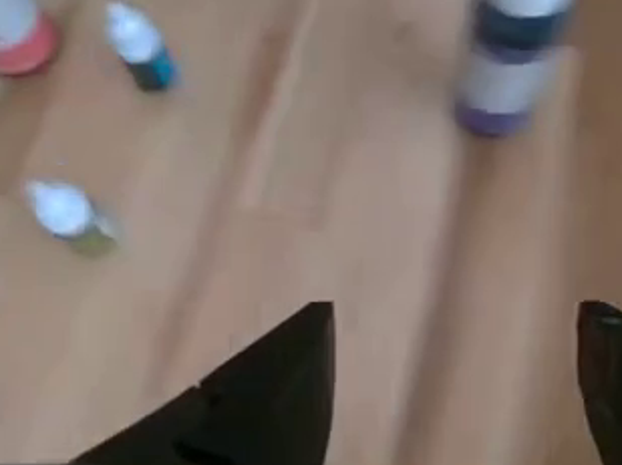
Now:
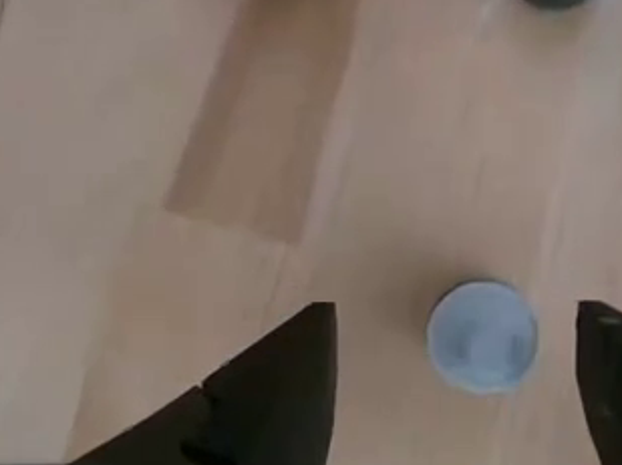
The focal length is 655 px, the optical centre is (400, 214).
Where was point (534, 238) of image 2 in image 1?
[129, 195]
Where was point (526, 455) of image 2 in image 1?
[110, 298]
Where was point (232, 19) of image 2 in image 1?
out of view
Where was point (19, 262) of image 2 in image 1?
out of view
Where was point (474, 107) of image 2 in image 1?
[108, 135]
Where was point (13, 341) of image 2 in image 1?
out of view
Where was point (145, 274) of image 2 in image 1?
out of view
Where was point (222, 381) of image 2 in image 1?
on the gripper
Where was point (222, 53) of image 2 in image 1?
out of view
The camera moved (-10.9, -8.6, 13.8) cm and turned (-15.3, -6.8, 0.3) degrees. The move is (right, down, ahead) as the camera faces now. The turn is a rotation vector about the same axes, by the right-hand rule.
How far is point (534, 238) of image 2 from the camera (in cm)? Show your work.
Same point in image 1: (129, 195)
Lens distortion: small
With the camera's turn undone = (129, 195) rotated by (15.3, 6.8, -0.3) degrees = (206, 20)
Shift in x = 206 - 534 = -328 px
Pixels from centre = 206 - 400 = -194 px
Depth = (focal length · move right - pixels from centre · move ahead) / shift = (655 · (-10.9) - (-194) · 13.8) / (-328) = (-7139.5 - (-2677.2)) / (-328) = -4462.3 / (-328) = 13.6 cm
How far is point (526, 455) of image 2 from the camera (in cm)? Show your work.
Same point in image 1: (110, 298)
Lens distortion: small
With the camera's turn undone = (110, 298) rotated by (15.3, 6.8, -0.3) degrees = (199, 123)
Shift in y = 123 - 455 = -332 px
Pixels from centre = 123 - 214 = -91 px
Depth = (focal length · move down - pixels from centre · move ahead) / shift = (655 · (-8.6) - (-91) · 13.8) / (-332) = (-5633 - (-1255.8)) / (-332) = -4377.2 / (-332) = 13.2 cm
